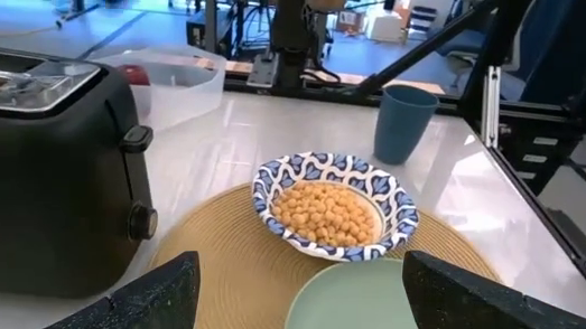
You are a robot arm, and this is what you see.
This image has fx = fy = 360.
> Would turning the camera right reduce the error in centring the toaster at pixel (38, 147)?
No
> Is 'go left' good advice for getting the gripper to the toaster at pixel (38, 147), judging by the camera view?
Yes
